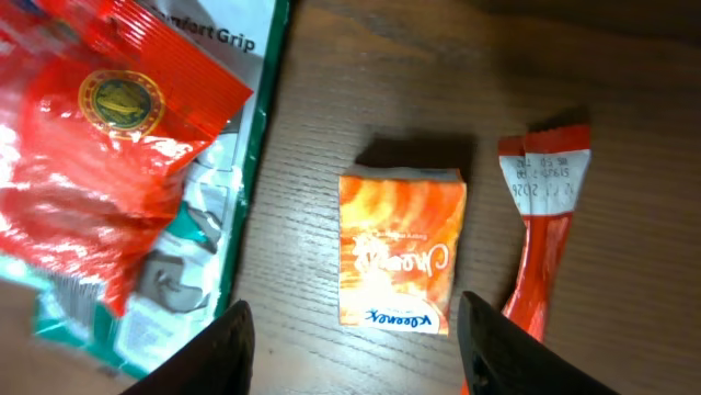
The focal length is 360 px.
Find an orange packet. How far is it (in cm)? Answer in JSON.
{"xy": [402, 203], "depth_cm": 14.3}
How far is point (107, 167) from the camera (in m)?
0.144
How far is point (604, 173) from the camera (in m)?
0.148
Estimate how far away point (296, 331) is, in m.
0.209
